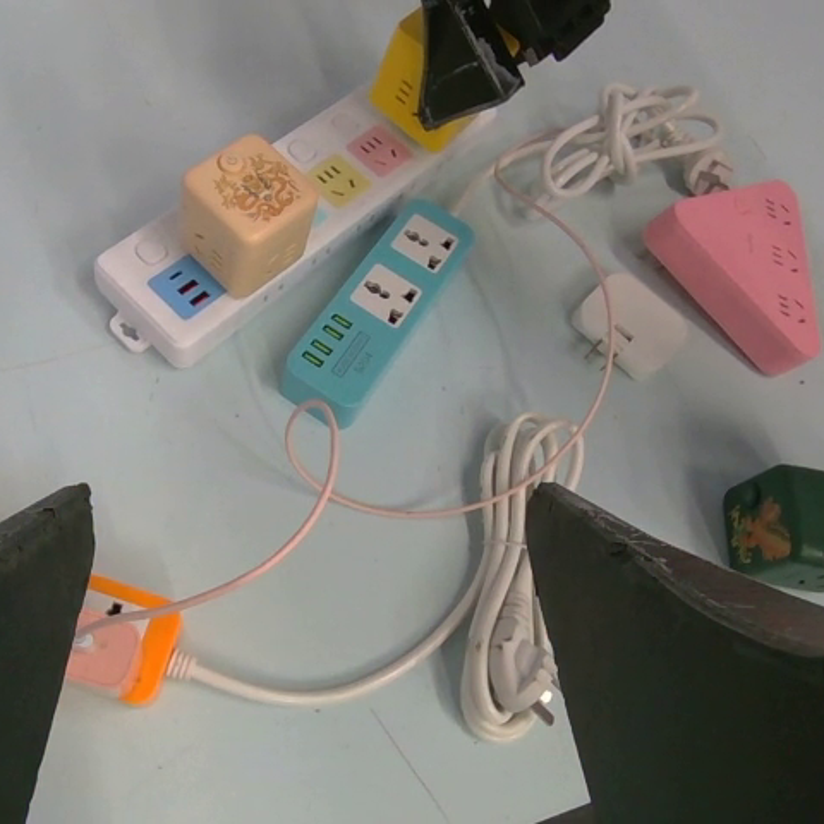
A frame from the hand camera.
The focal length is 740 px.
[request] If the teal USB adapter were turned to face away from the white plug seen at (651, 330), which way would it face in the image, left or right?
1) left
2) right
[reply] 1)
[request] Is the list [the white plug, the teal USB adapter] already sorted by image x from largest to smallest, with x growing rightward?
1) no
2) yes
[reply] 2)
